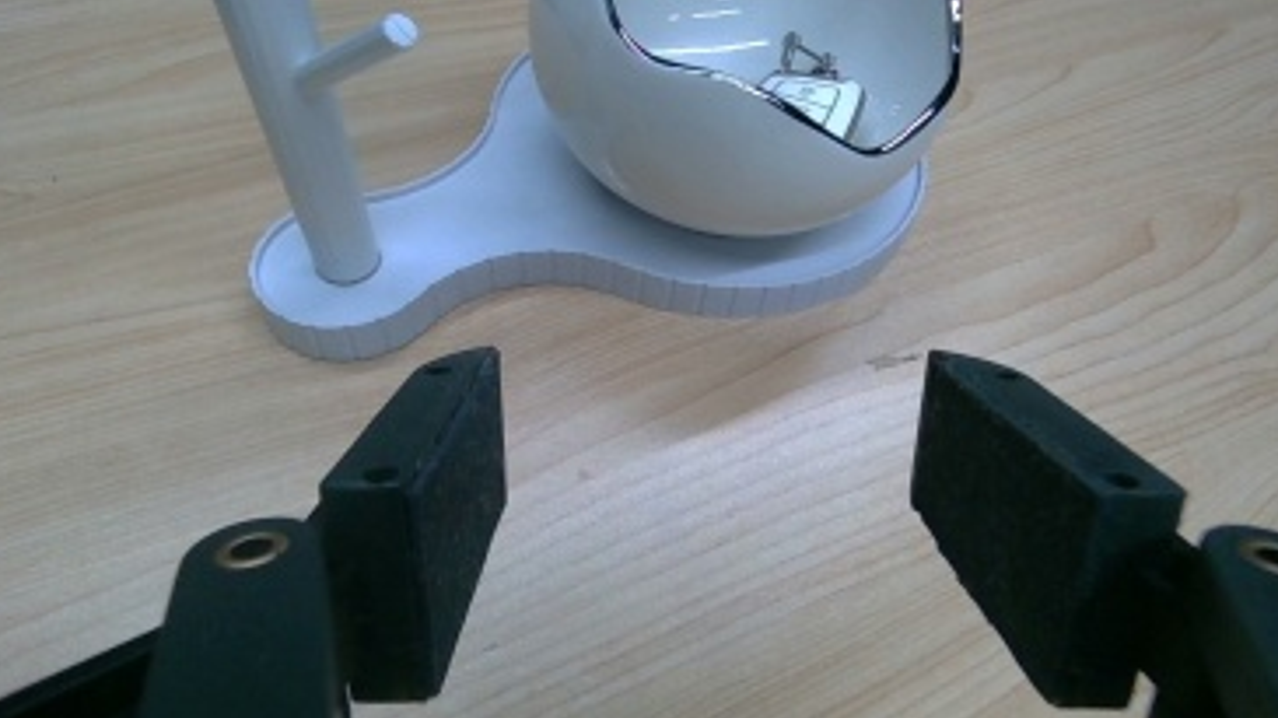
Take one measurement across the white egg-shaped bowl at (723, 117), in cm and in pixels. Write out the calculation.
Physical size: about 12.1 cm
Edge pixels: (540, 89), (954, 89)
Size in pixels = 954 - 540 = 414 px
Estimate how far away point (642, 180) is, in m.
0.217
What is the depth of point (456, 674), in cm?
18.5
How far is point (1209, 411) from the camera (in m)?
0.254
